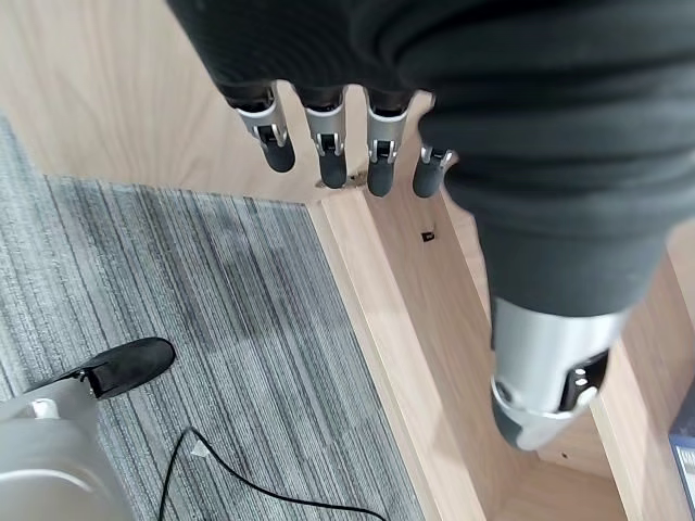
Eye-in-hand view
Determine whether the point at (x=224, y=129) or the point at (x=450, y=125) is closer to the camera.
the point at (x=450, y=125)
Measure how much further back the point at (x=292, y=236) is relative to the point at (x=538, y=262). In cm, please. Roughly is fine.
63 cm
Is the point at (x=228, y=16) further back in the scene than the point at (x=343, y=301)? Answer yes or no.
no
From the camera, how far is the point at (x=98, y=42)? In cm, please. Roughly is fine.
28 cm
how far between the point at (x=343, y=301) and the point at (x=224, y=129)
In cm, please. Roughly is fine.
40 cm
